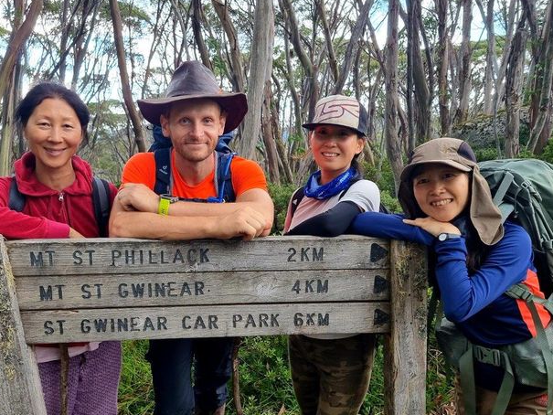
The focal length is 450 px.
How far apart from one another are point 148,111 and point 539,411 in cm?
188

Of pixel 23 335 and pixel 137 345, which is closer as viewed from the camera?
pixel 23 335

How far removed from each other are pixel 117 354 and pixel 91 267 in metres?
0.66

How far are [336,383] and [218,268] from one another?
79 cm

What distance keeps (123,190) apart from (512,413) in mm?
1655

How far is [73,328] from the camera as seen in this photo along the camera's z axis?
151 centimetres

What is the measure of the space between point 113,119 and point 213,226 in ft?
87.8

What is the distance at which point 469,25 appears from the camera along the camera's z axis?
10.1 meters

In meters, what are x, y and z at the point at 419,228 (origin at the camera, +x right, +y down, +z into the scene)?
(0.49, 0.07, 1.58)

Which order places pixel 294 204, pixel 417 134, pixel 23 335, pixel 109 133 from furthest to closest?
1. pixel 109 133
2. pixel 417 134
3. pixel 294 204
4. pixel 23 335

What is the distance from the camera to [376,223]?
1.63m

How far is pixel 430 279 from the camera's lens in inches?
69.7

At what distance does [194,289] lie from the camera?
1.55 m

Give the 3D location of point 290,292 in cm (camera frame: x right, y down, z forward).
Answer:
(5, 30, 160)

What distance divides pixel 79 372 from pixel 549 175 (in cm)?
206

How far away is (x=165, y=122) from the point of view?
6.10 ft

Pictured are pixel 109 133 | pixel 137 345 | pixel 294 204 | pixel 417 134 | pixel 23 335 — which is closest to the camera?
pixel 23 335

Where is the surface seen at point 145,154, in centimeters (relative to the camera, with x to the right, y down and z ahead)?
(-54, -22, 183)

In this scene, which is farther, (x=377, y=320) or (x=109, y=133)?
(x=109, y=133)

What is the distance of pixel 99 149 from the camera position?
1210 inches

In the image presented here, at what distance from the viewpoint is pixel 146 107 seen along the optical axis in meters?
1.84

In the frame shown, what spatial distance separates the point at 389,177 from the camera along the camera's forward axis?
11120 mm

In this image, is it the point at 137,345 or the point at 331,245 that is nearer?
the point at 331,245
